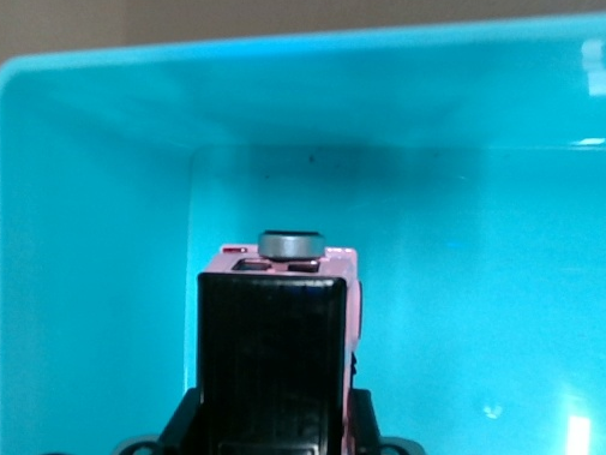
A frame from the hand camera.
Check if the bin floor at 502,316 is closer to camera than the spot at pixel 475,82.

Nope

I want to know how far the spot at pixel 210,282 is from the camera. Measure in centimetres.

About 13.3 centimeters.

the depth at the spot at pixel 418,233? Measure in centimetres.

Estimated at 20.6 centimeters.

